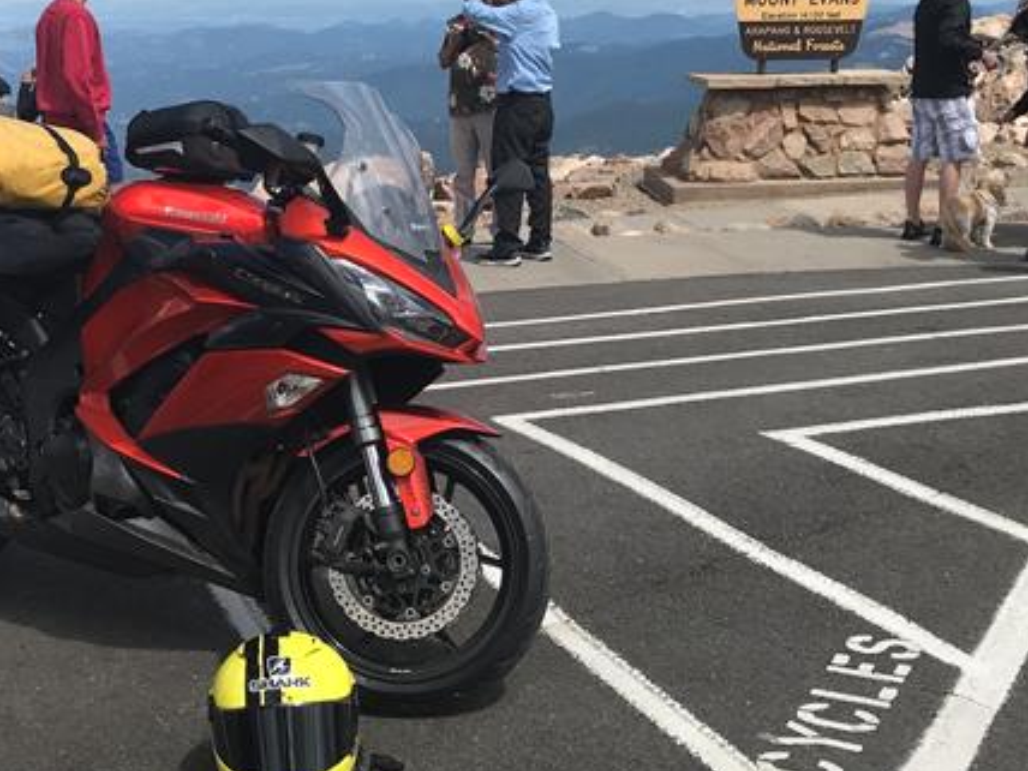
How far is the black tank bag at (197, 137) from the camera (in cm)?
355.3
